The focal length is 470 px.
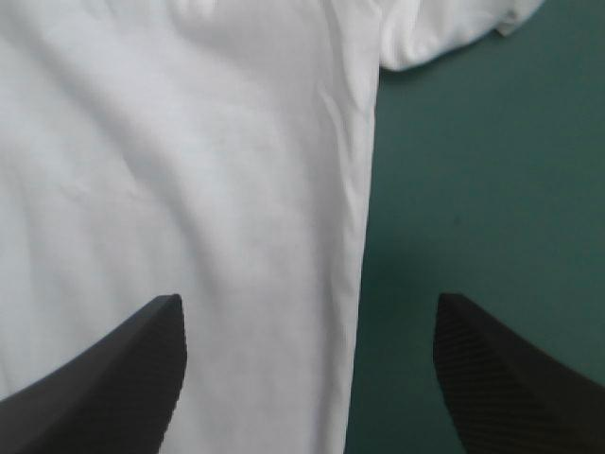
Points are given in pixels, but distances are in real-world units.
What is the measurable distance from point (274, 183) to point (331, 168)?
2.5cm

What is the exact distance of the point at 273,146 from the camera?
7.72 inches

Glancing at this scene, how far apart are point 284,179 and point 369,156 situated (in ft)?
0.12

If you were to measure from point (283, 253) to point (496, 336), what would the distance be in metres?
0.11

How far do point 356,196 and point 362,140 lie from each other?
23 mm

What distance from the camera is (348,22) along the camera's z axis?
0.20 m

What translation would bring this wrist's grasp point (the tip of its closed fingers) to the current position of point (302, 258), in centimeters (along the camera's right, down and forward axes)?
(-0.1, -1.0, 7.2)

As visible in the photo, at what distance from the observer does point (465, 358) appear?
0.333ft

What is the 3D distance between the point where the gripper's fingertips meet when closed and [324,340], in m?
0.07

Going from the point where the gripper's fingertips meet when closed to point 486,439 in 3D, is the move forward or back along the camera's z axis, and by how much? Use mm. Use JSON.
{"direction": "back", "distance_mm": 29}

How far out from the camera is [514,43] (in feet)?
0.63

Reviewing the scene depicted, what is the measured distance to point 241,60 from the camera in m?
0.20

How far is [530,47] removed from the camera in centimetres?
19.2

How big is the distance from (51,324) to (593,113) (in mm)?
240

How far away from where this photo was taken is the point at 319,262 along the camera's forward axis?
19.4 centimetres

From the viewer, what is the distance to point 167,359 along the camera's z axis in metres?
0.11

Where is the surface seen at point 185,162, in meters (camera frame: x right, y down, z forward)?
(-0.049, -0.018, 0.198)

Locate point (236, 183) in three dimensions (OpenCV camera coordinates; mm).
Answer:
(-27, -9, 197)

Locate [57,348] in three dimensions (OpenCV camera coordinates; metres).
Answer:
(-0.102, 0.060, 0.198)

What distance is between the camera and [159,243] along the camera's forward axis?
19.8cm

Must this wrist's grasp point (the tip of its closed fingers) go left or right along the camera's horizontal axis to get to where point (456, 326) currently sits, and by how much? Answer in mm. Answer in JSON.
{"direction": "right", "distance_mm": 34}

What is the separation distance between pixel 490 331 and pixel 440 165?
10.8 centimetres
